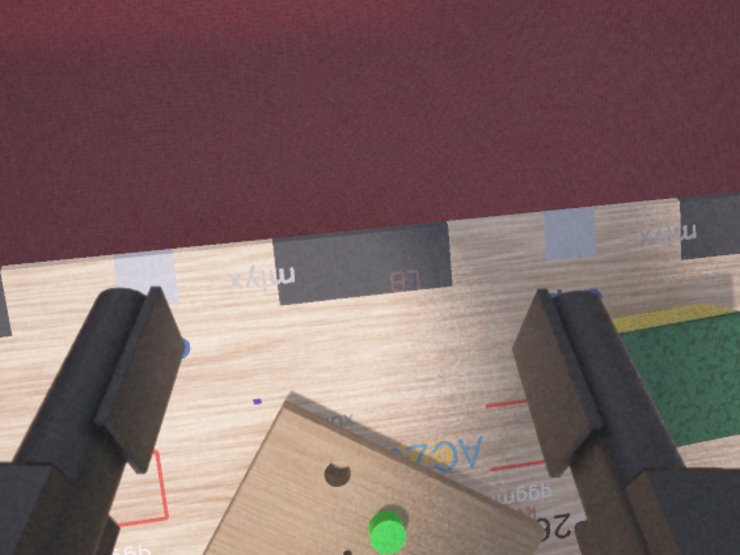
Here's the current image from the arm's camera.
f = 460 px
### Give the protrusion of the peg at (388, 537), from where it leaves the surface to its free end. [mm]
Roughly 7 mm.

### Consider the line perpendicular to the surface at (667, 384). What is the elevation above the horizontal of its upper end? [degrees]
Roughly 90 deg.

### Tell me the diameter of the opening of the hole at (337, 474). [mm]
Roughly 13 mm.

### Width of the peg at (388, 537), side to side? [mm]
Roughly 17 mm.

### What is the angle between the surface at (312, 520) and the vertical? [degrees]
Roughly 90 deg.

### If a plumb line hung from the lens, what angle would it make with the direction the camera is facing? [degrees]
Roughly 10 deg.

